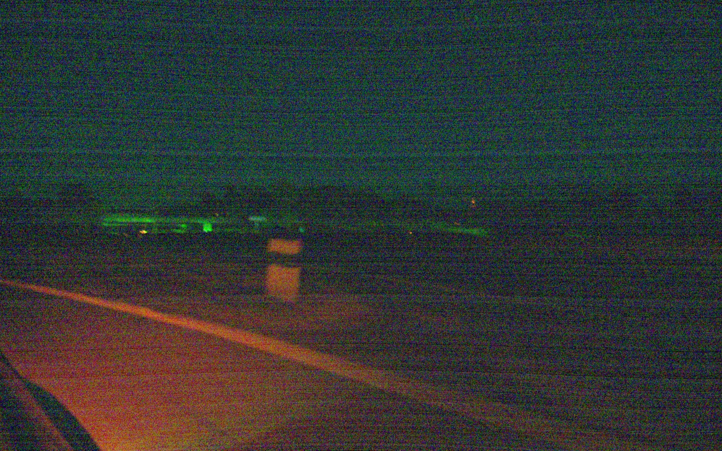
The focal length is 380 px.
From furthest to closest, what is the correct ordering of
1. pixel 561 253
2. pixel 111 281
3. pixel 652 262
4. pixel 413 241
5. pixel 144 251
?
pixel 144 251 > pixel 413 241 > pixel 561 253 > pixel 652 262 > pixel 111 281

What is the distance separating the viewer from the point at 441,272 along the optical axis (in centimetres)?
1102

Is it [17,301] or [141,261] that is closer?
[17,301]

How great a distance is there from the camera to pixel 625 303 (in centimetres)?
631

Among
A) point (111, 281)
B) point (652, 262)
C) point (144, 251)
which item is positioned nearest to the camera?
point (111, 281)

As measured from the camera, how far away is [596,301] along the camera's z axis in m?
6.57

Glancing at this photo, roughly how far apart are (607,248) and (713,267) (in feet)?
9.28

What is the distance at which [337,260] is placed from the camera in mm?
15677

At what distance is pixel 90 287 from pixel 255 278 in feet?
11.9

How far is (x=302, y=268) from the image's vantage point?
1265 centimetres

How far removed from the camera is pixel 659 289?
24.3 feet

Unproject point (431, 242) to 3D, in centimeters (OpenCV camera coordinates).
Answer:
(404, 96, 1980)

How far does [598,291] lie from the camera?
745cm

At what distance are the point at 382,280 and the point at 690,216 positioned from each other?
9299 centimetres

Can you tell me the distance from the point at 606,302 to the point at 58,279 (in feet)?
41.6

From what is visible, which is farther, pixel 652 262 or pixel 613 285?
pixel 652 262

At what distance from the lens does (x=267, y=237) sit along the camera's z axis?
39552mm

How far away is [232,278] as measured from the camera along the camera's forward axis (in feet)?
31.3

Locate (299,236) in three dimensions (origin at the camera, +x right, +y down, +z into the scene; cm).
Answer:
(-498, 110, 3322)

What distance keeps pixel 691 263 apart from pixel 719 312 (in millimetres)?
7586

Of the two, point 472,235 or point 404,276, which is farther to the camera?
point 472,235

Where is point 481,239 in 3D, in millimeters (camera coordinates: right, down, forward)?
(5807, 707, 17271)

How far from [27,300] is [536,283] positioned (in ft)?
35.6
